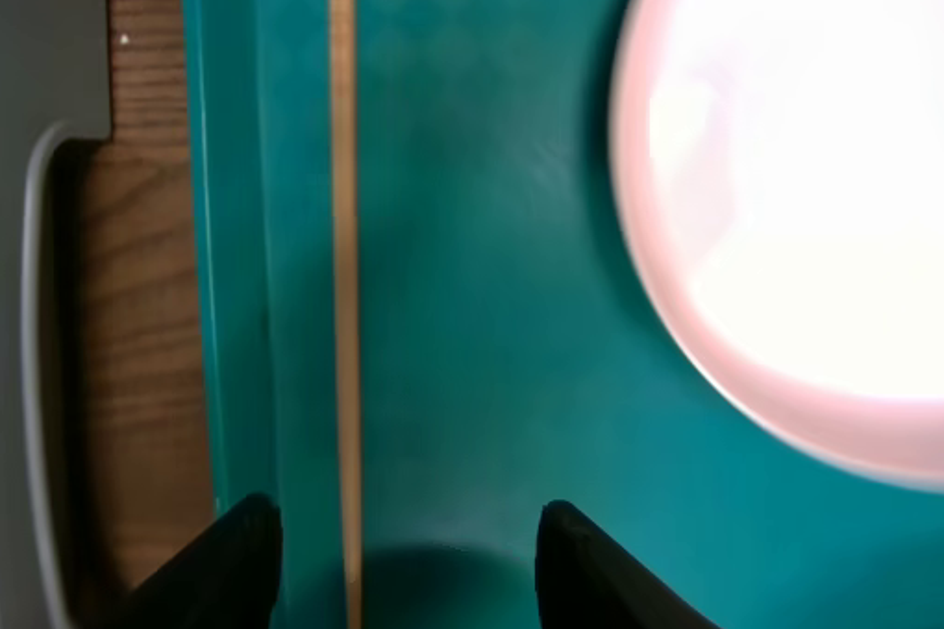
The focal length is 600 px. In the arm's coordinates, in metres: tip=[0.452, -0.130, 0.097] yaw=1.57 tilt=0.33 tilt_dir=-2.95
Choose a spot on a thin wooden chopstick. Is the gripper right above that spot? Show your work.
Thin wooden chopstick: at (348, 406)
Going straight down, the gripper lands at: (427, 382)
Error right in the picture ≈ -0.025 m
Error up in the picture ≈ -0.009 m
Picture right, in the arm's axes = (cos(yaw), sin(yaw)) = (cos(1.57), sin(1.57)) = (0.001, 1.000)
Picture up, in the arm's axes = (-sin(yaw), cos(yaw)) = (-1.000, 0.001)
Move = error right · picture right + error up · picture up = -0.025 · (0.001, 1.000) + (-0.009) · (-1.000, 0.001) = (0.009, -0.025) m
Target = tip + move = (0.452, -0.130) + (0.009, -0.025) = (0.461, -0.155) m
Distance to move = √(0.009² + (-0.025)²) = 0.027 m
Lined up (within 0.02 m)? 0.027 ≥ 0.02, so no
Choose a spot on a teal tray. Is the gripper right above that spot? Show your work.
Teal tray: at (539, 398)
Going straight down, the gripper lands at: (427, 382)
Error right in the picture ≈ 0.034 m
Error up in the picture ≈ -0.005 m
Picture right, in the arm's axes = (cos(yaw), sin(yaw)) = (cos(1.57), sin(1.57)) = (0.001, 1.000)
Picture up, in the arm's axes = (-sin(yaw), cos(yaw)) = (-1.000, 0.001)
Move = error right · picture right + error up · picture up = 0.034 · (0.001, 1.000) + (-0.005) · (-1.000, 0.001) = (0.005, 0.034) m
Target = tip + move = (0.452, -0.130) + (0.005, 0.034) = (0.457, -0.096) m
Distance to move = √(0.005² + 0.034²) = 0.034 m
Lined up (within 0.02 m)? 0.034 ≥ 0.02, so no
